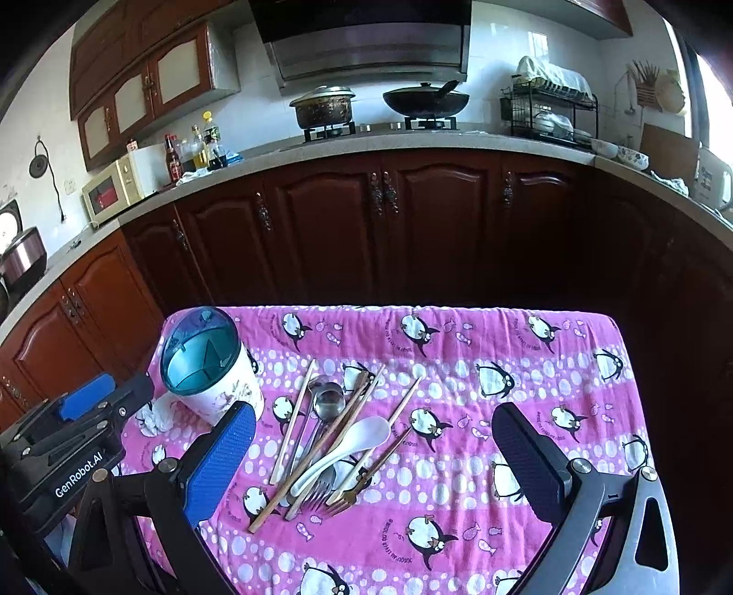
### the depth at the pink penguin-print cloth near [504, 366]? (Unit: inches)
14.1 inches

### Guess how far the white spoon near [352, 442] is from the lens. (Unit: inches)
12.6 inches

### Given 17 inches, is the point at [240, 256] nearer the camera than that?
no

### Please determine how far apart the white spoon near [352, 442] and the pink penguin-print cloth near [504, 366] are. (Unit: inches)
8.9 inches

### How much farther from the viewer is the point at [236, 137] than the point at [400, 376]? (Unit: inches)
28.9 inches

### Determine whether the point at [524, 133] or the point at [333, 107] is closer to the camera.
the point at [333, 107]

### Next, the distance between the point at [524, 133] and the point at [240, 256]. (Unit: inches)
53.3 inches

